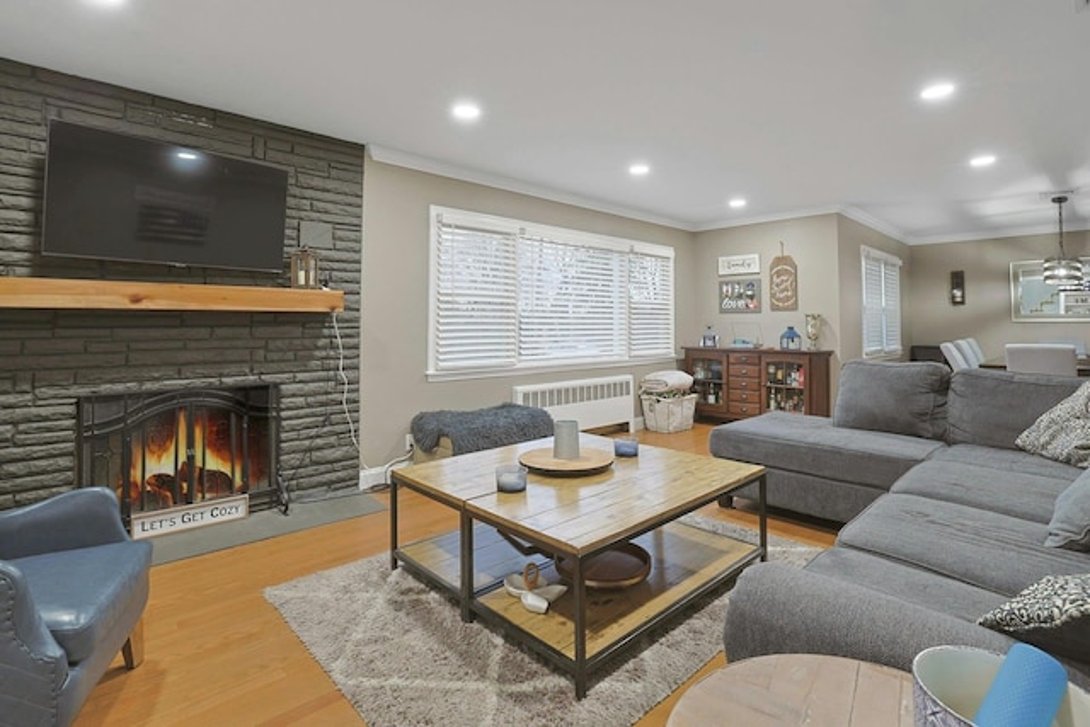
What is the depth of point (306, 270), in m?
3.496
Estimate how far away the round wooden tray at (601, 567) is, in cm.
223.6
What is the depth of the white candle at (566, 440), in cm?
260.0
